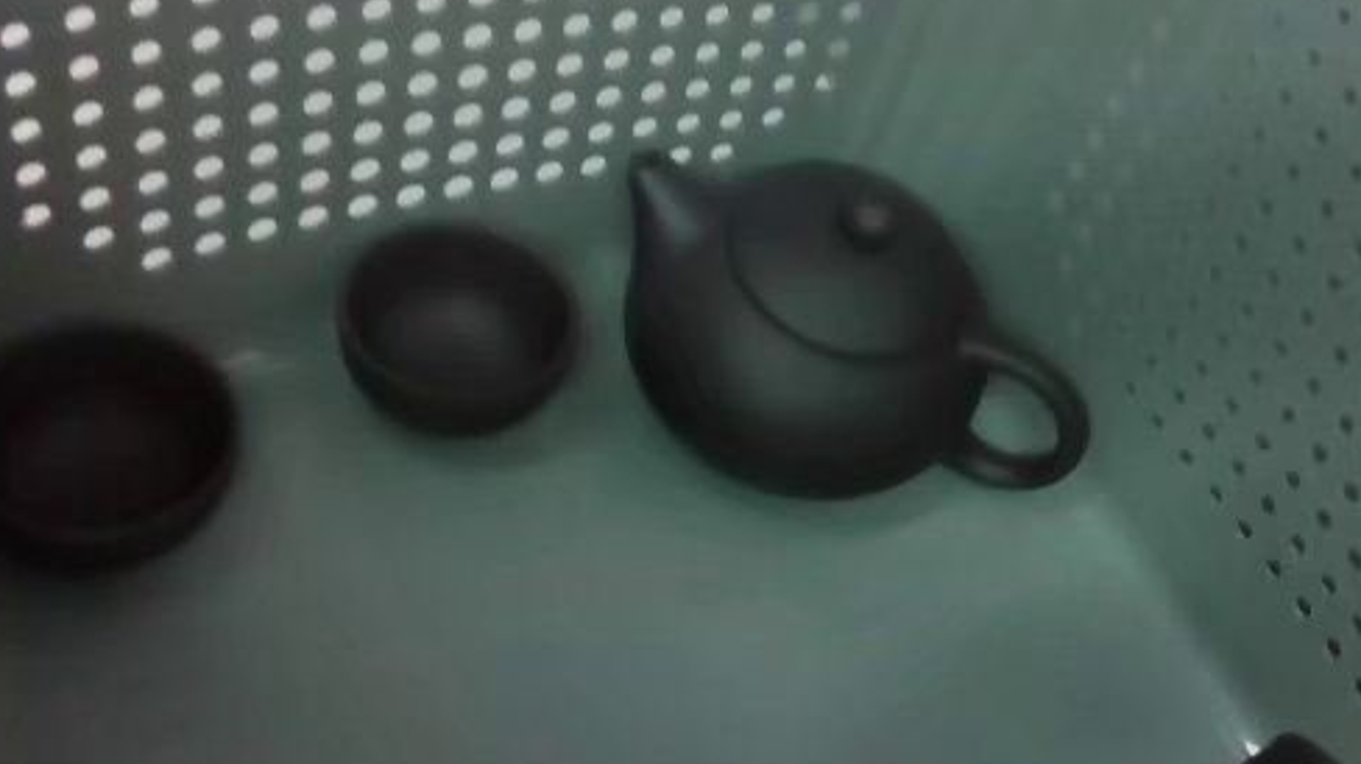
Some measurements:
Check whether the dark teapot at (x=812, y=338) measures more than 5.3 in from side to side. Reply YES or NO. NO
Depth reading at the dark teapot at (x=812, y=338) (inches)? Answer in a sentence. The dark teapot at (x=812, y=338) sits about 13.7 in away.
